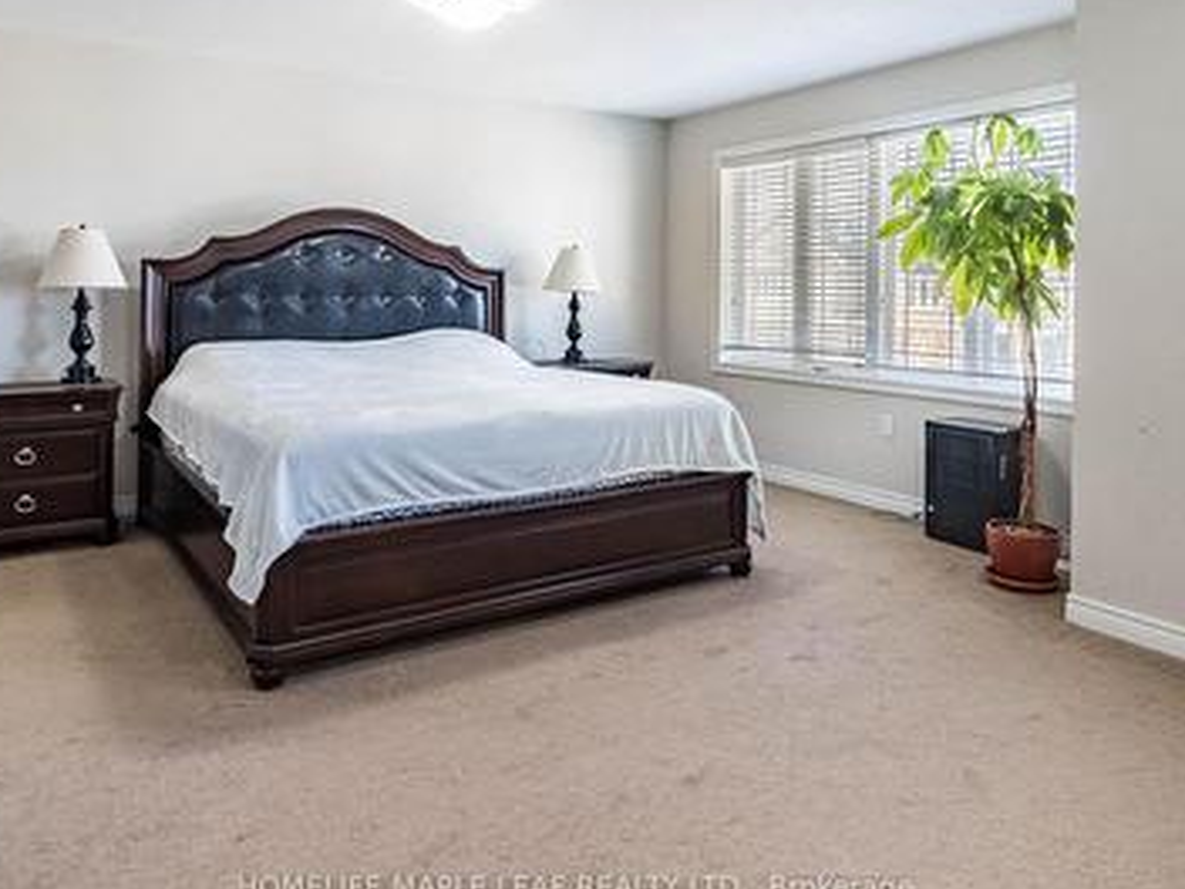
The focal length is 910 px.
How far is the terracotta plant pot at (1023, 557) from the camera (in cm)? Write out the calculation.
Edges: (986, 557), (1060, 557)
Real size ≈ 29.7 cm
Size in pixels = 1060 − 986 = 74 px
Distance = focal length × real size ÷ size in pixels = 910 × 29.7 ÷ 74 = 365.2 cm
